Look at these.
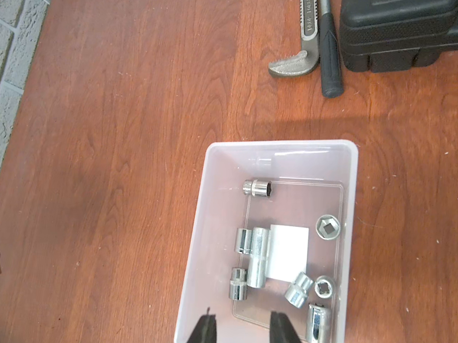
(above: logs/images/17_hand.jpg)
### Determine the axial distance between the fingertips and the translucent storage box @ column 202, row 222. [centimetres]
9.6 cm

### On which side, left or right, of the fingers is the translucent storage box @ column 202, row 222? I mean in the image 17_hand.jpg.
Left

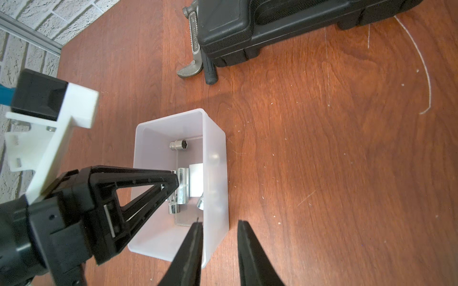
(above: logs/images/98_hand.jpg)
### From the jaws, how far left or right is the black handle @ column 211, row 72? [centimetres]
1.9 cm left

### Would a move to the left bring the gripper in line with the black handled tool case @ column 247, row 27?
No

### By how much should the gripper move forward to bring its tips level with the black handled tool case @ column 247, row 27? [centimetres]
15.6 cm

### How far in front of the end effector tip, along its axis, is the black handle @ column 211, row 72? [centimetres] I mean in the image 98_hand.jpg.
21.0 cm

